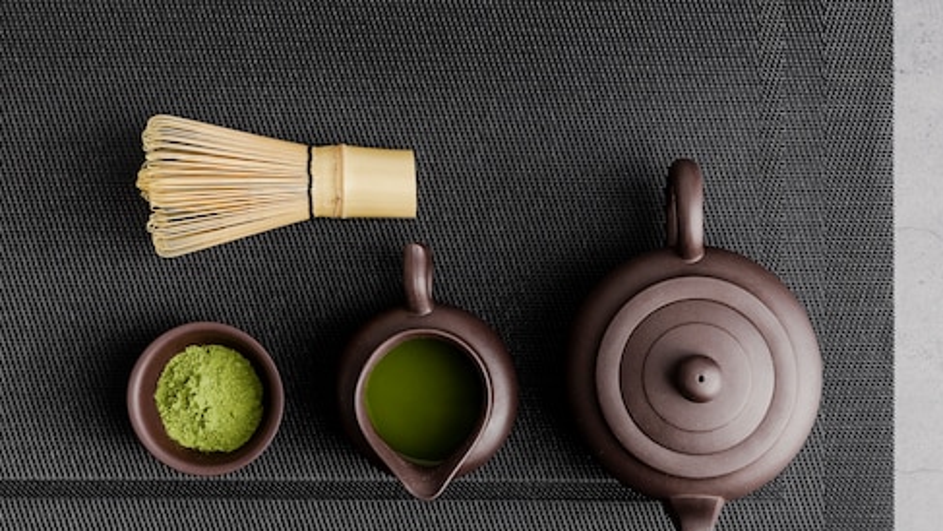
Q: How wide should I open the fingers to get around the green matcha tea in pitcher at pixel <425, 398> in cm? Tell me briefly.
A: It's about 4.5 centimetres across.
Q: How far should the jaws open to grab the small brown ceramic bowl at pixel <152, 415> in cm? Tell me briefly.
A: That'd be about 6.1 centimetres.
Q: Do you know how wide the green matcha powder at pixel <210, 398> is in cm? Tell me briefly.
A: Around 4.1 centimetres across.
